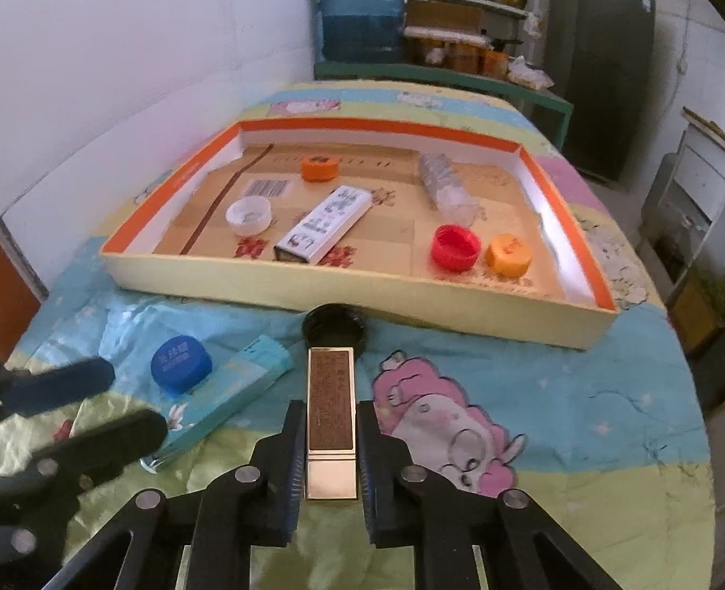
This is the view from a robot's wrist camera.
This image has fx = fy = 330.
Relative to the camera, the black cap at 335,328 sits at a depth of 150 mm.
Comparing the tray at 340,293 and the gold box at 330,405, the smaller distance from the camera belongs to the gold box.
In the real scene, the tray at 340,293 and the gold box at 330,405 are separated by 56 mm, point to point.
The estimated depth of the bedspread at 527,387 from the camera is 142 mm.
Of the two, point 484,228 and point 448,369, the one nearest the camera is point 448,369.
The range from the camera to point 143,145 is 278 mm.
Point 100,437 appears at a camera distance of 71 mm.
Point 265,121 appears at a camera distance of 304 mm.
